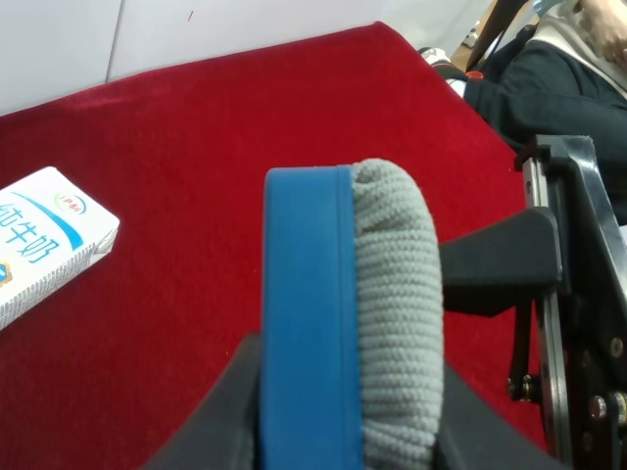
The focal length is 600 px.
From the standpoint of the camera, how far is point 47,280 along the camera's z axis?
376mm

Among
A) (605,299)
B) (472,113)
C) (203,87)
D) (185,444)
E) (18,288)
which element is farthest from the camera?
(472,113)

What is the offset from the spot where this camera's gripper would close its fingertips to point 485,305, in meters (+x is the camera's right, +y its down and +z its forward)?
(0.051, -0.005, 0.072)

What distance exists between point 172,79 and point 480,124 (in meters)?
0.410

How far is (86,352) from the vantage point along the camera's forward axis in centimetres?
39.3

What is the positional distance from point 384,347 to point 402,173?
0.028m

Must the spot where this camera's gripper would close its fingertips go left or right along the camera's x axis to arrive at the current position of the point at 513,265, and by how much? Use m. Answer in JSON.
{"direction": "right", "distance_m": 0.053}

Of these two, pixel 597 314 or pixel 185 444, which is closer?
pixel 185 444

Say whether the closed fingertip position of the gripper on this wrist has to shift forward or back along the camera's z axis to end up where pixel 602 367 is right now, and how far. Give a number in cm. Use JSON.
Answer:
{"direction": "forward", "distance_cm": 4.6}

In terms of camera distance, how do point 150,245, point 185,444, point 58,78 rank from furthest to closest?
point 58,78, point 150,245, point 185,444

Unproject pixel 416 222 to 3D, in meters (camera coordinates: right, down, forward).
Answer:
(0.015, -0.002, 0.090)

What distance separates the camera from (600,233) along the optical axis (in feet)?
0.581

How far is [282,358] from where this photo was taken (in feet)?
0.275

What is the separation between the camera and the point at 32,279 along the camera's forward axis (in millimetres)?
362

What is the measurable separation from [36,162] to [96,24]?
0.120 meters

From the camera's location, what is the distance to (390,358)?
8.2cm

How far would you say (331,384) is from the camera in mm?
82

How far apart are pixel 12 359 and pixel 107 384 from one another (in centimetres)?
5.8

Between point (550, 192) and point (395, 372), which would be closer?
point (395, 372)

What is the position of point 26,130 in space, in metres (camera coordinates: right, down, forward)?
(-0.228, -0.083, 0.475)

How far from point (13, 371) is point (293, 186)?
1.115 feet

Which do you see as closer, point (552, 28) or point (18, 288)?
point (18, 288)

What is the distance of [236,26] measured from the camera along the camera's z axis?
0.617 m

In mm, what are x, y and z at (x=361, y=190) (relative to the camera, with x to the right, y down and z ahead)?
(7, -7, 92)

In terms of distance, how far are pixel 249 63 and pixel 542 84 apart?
60.5cm

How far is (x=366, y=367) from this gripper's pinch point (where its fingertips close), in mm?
38

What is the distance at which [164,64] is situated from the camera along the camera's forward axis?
578 millimetres
